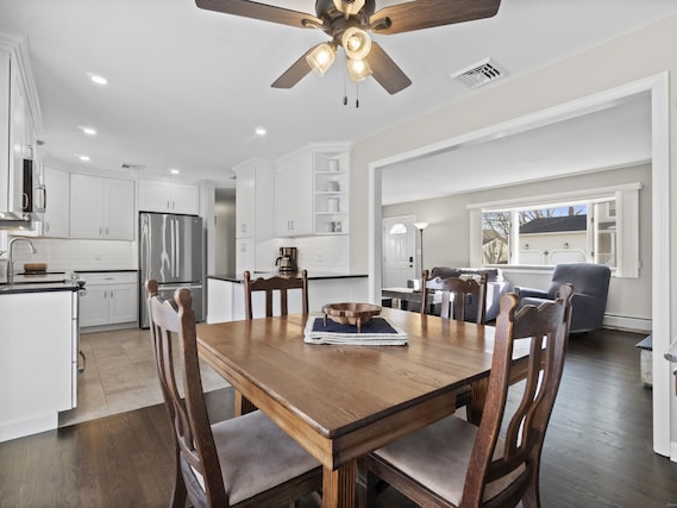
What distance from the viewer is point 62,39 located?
2096mm

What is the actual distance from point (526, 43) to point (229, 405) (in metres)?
3.16

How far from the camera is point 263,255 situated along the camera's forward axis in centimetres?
504

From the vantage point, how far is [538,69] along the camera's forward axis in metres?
2.50

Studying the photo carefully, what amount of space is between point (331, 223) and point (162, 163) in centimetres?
262

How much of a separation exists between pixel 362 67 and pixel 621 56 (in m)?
1.67

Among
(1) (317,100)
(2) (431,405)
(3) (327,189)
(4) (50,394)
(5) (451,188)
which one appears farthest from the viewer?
(5) (451,188)

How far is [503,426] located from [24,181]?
3.65 metres

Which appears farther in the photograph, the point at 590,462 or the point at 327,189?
the point at 327,189

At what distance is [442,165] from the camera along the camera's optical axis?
527 centimetres

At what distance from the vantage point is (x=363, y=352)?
1298 mm

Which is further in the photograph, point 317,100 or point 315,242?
point 315,242

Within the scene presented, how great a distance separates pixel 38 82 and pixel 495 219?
7.01 meters

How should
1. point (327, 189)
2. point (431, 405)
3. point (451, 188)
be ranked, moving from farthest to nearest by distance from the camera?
point (451, 188), point (327, 189), point (431, 405)

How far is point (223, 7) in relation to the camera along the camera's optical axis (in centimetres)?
144

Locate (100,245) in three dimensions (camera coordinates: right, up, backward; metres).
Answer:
(-3.77, 0.13, -5.51)

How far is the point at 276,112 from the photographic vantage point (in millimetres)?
3237

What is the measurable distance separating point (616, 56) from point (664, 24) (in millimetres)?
226

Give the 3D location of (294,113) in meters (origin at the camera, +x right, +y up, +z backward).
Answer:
(-0.41, 1.30, -3.27)

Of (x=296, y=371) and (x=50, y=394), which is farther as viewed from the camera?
(x=50, y=394)

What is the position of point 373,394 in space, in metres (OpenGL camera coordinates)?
(0.09, -0.36, -0.93)

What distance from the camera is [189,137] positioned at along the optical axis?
3854mm

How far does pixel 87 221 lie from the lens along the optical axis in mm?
5093
